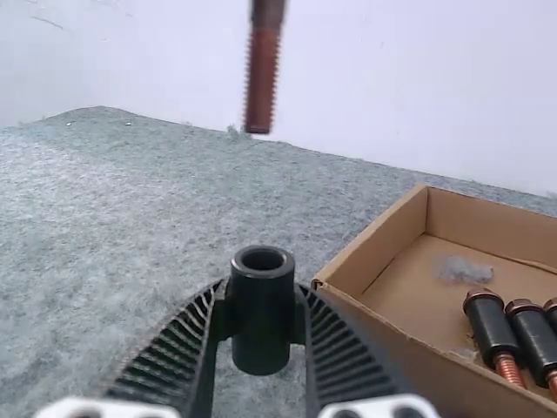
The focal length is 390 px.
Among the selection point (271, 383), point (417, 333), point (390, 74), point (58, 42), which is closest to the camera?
point (271, 383)

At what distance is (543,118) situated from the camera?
14.22 inches

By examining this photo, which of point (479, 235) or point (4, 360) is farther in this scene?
point (479, 235)

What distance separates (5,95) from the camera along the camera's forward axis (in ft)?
2.69

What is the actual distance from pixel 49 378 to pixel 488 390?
19.0 cm

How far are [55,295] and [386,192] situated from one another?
11.33 inches

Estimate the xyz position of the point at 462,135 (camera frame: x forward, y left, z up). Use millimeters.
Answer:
(402, -179, 76)

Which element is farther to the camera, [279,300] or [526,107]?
[526,107]

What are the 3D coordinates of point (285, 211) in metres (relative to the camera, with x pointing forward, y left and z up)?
(0.342, 0.002, -0.001)

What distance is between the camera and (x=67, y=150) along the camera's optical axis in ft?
1.57

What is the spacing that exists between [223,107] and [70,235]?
0.991 ft

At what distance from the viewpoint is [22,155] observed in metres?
0.46

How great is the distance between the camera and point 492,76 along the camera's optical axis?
0.37 metres

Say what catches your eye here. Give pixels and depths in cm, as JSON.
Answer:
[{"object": "black sleeve", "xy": [262, 323], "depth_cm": 11.0}]

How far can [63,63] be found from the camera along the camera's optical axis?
2.225 ft

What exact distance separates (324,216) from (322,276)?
0.491 feet

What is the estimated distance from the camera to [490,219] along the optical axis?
27.3 cm

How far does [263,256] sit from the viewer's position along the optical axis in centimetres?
12.0
